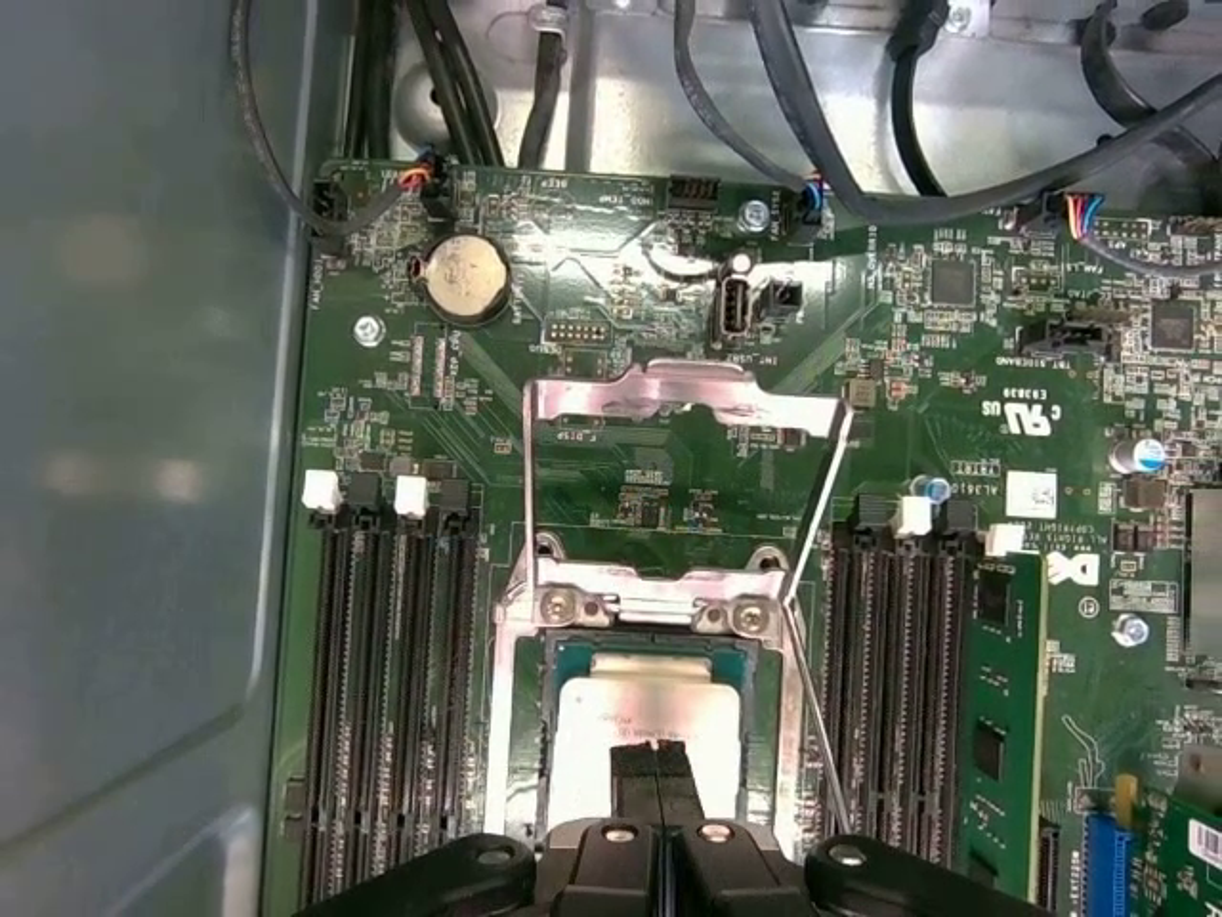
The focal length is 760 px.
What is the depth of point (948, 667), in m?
0.18
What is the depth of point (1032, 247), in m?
0.19
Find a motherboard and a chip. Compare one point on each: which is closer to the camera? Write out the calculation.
Motherboard: pixel (592, 392), depth ≈ 13.7 cm
Chip: pixel (1173, 319), depth ≈ 19.2 cm
Comparison: 13.7 < 19.2
Closer: motherboard
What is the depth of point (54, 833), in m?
0.11
